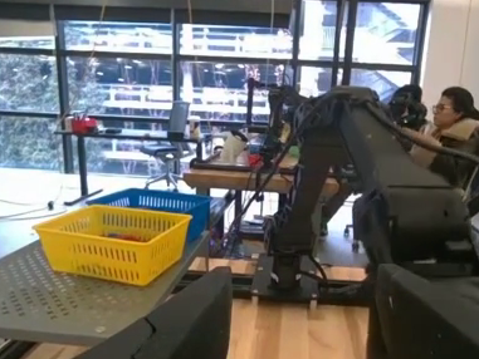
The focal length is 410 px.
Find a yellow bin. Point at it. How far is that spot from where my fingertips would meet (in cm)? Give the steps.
Where the fingertips would meet: pixel (310, 283), depth ≈ 11.0 cm
Yellow bin: pixel (87, 250), depth ≈ 45.4 cm
Ahead = object depth − fingertip depth = 45.4 − 11.0 = 34.4 cm
Right of the fingertips ≈ -21.7 cm
Down from the fingertips ≈ 2.4 cm
Total distance = √(ahead² + right² + down²) = √(34.4² + (-21.7)² + 2.4²) = 40.7 cm
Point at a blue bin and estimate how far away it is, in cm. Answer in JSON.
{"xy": [162, 201], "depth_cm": 61.3}
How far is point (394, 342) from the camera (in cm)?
9.5
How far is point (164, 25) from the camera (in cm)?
419.3
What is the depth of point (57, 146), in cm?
444.7
